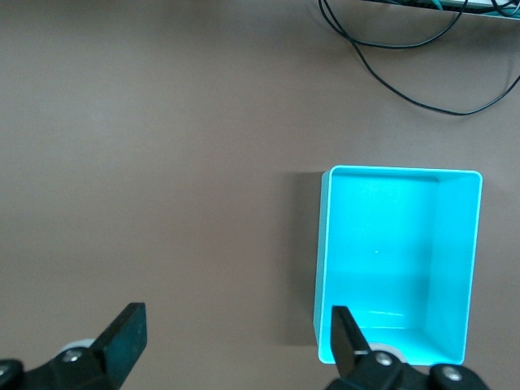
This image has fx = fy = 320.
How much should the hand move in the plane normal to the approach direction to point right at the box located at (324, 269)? 11.4 centimeters right, 9.5 centimeters down
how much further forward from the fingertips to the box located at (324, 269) around 32.7 centimeters
